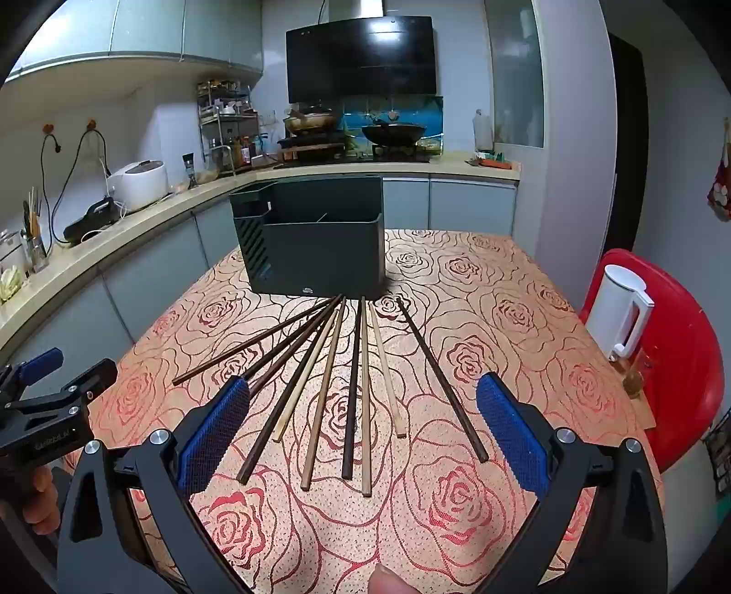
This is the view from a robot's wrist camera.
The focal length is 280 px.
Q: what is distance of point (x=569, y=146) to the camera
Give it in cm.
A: 63.8 centimeters.
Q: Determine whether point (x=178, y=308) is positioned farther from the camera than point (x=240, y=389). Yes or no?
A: Yes.
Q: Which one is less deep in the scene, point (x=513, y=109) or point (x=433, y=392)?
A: Point (x=433, y=392).
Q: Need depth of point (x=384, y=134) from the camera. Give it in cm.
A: 113.8 centimeters.
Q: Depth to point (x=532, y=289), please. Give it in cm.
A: 39.8 centimeters.
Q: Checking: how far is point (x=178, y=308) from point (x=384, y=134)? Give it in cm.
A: 114.8 centimeters.
